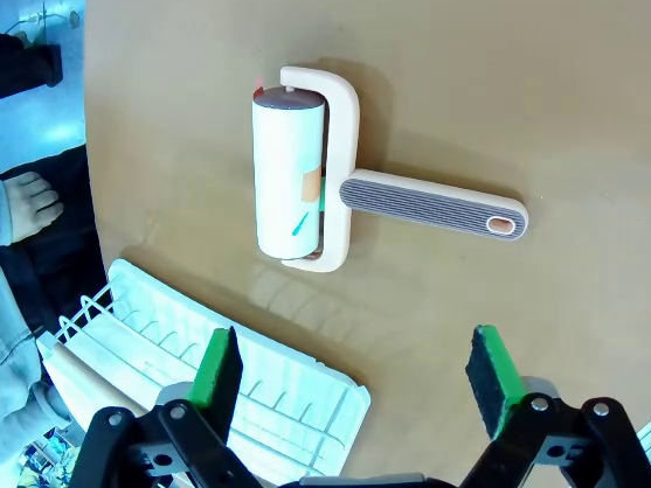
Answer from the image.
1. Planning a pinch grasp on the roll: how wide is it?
roughly 3.8 cm
